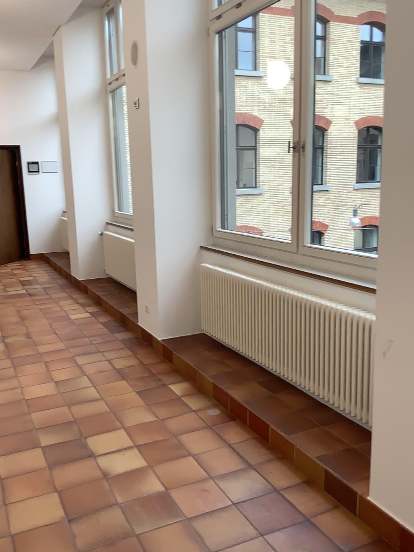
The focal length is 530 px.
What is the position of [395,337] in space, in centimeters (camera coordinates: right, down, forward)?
(75, 25, 212)

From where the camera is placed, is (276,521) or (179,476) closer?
(276,521)

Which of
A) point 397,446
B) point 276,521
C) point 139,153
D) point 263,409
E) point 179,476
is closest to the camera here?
point 397,446

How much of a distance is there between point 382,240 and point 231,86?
3.05 m

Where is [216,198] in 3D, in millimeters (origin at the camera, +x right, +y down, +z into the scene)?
(83, -694, 4693)

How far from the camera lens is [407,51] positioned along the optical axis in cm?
190

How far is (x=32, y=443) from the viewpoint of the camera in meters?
3.12

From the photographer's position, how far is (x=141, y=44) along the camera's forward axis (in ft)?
14.4

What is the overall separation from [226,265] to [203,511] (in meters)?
2.16

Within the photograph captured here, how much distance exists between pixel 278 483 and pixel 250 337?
4.71 feet

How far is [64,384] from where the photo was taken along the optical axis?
4.00 meters

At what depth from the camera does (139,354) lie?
4.61 meters

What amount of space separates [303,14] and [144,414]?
9.10ft

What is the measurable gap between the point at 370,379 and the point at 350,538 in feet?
2.33

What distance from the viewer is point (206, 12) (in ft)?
14.2

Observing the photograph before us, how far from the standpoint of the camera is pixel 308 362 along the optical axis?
3.34m

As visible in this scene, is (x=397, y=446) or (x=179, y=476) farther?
(x=179, y=476)

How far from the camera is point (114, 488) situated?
266 centimetres

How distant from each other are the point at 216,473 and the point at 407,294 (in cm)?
142

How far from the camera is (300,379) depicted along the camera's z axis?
11.3 feet

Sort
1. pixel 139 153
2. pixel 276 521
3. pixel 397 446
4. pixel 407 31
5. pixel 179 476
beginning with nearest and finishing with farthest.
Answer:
pixel 407 31, pixel 397 446, pixel 276 521, pixel 179 476, pixel 139 153

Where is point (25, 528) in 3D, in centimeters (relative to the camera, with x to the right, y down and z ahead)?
(-82, 114, 238)
